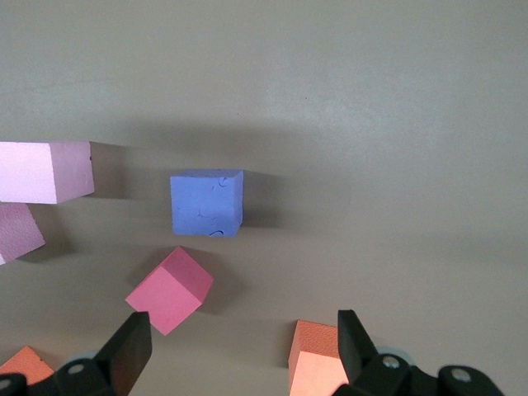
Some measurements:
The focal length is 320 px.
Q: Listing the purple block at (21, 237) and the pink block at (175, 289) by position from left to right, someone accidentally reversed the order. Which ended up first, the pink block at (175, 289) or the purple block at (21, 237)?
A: the pink block
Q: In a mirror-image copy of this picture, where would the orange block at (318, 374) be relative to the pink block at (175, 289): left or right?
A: left
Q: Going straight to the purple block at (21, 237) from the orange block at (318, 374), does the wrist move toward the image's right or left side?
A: left
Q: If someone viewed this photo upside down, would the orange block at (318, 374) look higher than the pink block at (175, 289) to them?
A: yes
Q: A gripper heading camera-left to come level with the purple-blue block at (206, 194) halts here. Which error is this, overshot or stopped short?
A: stopped short
